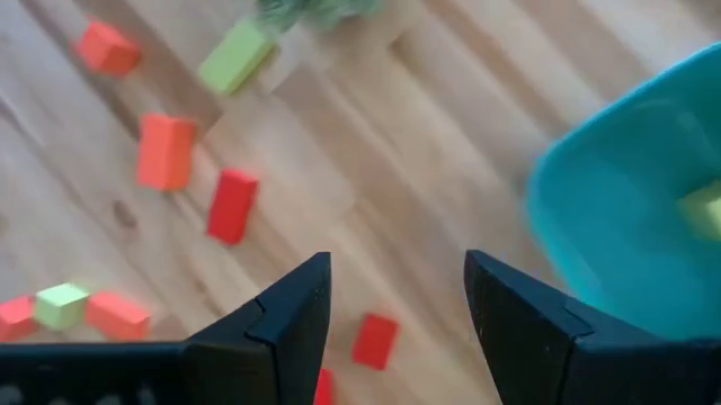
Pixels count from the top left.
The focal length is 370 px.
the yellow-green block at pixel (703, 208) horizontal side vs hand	right
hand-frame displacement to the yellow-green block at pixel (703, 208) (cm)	20.6 right, 3.0 down, 12.3 forward
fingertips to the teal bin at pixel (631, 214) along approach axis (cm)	14.7
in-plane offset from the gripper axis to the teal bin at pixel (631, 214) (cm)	17.9 right, 4.4 down
